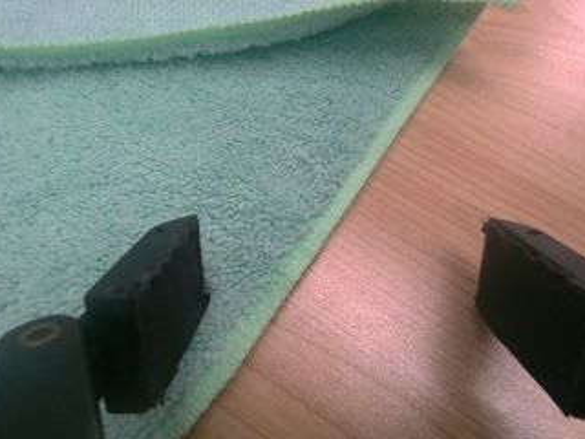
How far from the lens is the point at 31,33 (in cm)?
14.2

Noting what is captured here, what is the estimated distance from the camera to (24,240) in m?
0.101

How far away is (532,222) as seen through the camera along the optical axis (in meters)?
0.113

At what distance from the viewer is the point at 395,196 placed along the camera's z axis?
11.8 centimetres

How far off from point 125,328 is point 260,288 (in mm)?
36

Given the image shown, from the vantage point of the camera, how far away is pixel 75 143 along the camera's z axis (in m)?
0.118

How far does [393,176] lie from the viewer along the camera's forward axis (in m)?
0.121

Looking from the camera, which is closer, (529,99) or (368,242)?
(368,242)

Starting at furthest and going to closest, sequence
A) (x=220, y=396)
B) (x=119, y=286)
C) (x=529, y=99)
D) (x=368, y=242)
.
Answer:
(x=529, y=99)
(x=368, y=242)
(x=220, y=396)
(x=119, y=286)

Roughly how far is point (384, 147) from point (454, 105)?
36 mm

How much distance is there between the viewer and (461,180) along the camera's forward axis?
0.120m

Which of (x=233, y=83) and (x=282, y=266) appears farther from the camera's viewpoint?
(x=233, y=83)

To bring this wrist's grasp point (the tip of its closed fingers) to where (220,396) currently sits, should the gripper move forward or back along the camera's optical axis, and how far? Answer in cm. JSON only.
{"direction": "back", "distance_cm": 2.5}

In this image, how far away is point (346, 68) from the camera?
0.130 m

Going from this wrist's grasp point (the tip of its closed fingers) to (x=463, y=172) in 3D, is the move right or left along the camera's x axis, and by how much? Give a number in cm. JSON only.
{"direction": "right", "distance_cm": 4.0}

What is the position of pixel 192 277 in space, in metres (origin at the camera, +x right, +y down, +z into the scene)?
(-0.021, 0.012, 0.085)

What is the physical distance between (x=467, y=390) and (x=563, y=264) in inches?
1.70

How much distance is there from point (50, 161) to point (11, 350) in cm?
7.0

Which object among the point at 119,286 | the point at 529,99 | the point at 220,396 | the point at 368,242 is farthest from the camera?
the point at 529,99

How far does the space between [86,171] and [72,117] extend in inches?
0.97

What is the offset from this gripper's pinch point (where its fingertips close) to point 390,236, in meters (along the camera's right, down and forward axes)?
(0.015, -0.004, 0.001)

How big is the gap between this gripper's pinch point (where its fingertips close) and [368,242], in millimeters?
9

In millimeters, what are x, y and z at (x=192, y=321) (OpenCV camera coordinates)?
(-21, 21, 84)

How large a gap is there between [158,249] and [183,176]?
0.120 ft

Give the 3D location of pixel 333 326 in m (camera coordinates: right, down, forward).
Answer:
(0.011, 0.028, 0.102)

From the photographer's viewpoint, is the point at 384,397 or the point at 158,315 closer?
the point at 158,315

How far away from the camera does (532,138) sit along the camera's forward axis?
12.6 cm
